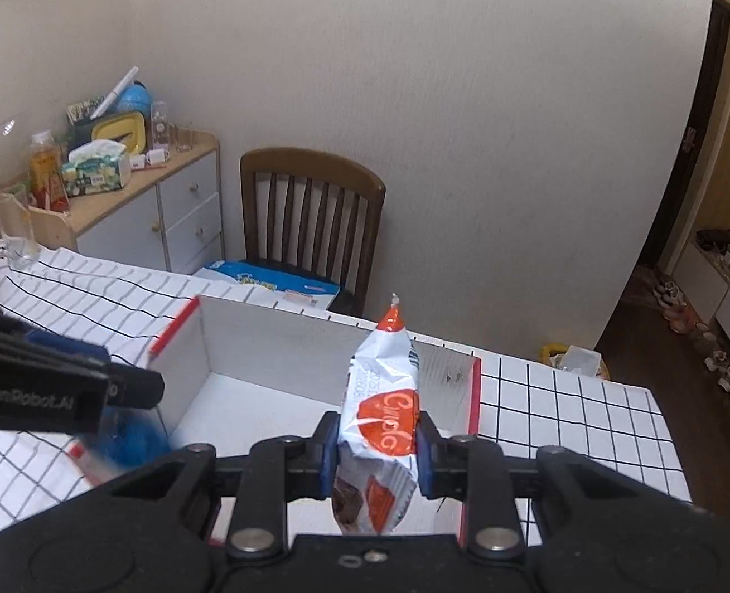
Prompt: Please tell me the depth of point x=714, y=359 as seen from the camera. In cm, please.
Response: Its depth is about 169.0 cm.

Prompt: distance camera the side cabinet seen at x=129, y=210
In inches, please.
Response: It's roughly 31.1 in from the lens.

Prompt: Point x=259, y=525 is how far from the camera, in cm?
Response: 5.9 cm or so.

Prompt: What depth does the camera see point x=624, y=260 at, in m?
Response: About 1.063 m from the camera.

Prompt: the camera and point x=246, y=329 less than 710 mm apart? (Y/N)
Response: Y.

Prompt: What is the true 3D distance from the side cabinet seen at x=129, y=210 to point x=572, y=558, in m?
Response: My estimate is 0.952 m.

